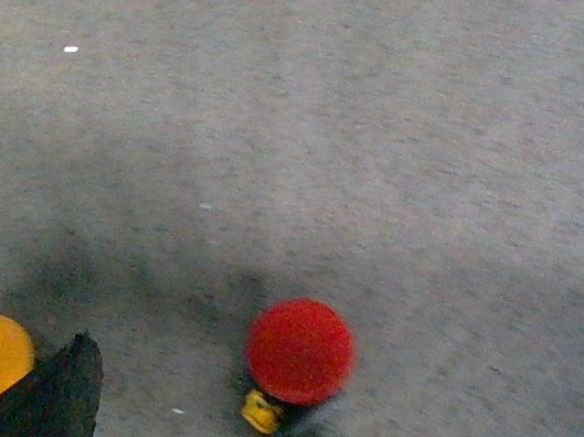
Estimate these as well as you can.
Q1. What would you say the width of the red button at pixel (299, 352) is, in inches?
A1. Approx. 1.4 in.

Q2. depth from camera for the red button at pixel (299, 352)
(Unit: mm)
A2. Approx. 205 mm.

